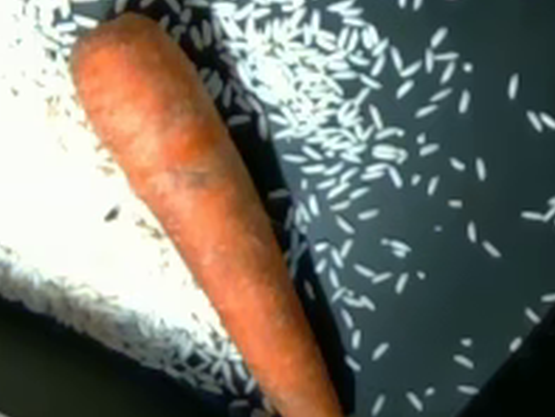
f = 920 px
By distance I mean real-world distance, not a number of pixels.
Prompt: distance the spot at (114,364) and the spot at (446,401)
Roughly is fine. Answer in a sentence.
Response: They're about 10 centimetres apart.

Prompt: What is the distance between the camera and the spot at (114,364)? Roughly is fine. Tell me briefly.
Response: 28 centimetres, roughly.

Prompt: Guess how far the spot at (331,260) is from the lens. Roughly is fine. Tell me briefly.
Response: Depth: 27 centimetres.

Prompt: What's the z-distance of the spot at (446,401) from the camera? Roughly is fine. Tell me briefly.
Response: Roughly 28 centimetres.

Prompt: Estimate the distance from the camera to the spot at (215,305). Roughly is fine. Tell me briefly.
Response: 26 centimetres.

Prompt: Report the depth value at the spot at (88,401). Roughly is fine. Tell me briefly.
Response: Roughly 27 centimetres.

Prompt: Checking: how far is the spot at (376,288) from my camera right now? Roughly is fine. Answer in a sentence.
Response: It's 27 centimetres away.

